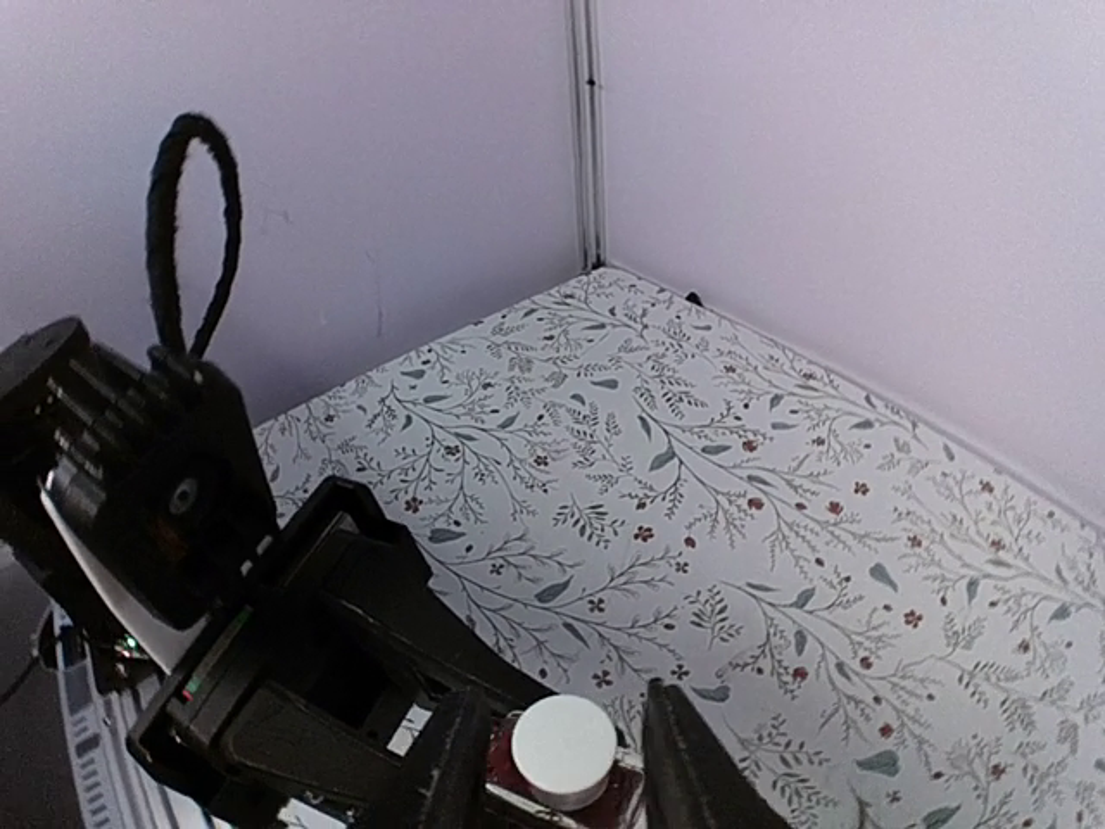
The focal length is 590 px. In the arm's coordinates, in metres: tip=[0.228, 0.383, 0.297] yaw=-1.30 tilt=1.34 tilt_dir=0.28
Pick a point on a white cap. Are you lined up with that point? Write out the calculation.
White cap: pixel (565, 738)
Going straight down, the gripper lands at: (562, 711)
Offset right in the picture ≈ 0.001 m
Offset up in the picture ≈ -0.011 m
Picture right, in the arm's axes = (cos(yaw), sin(yaw)) = (cos(-1.30), sin(-1.30)) = (0.267, -0.964)
Picture up, in the arm's axes = (-sin(yaw), cos(yaw)) = (0.964, 0.267)
Move = offset right × picture right + offset up × picture up = 0.001 × (0.267, -0.964) + (-0.011) × (0.964, 0.267) = (-0.010, -0.004) m
Goal = tip + move = (0.228, 0.383) + (-0.010, -0.004) = (0.218, 0.379) m
Length of the move = √((-0.010)² + (-0.004)²) = 0.011 m
Lined up (within 0.02 m)? 0.011 < 0.02, so yes
